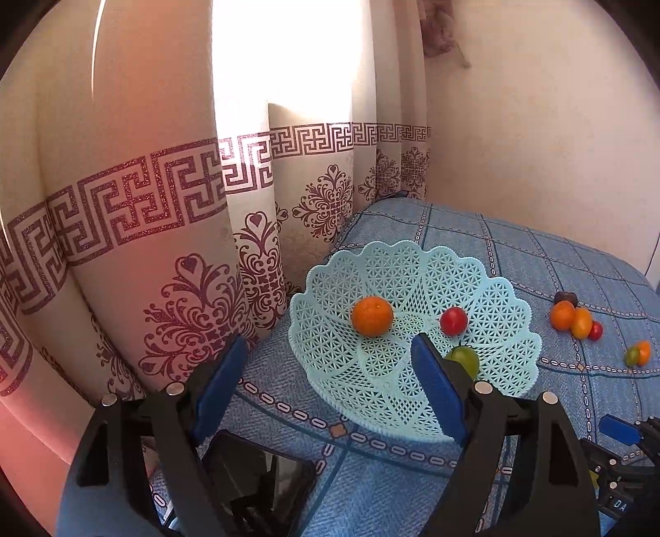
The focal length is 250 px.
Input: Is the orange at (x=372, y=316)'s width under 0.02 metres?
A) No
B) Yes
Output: A) No
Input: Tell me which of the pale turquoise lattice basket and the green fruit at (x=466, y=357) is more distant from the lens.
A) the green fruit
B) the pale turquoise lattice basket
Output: B) the pale turquoise lattice basket
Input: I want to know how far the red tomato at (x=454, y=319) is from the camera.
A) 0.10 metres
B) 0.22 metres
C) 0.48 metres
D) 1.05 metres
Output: B) 0.22 metres
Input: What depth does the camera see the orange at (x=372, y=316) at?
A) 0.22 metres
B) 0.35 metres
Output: A) 0.22 metres
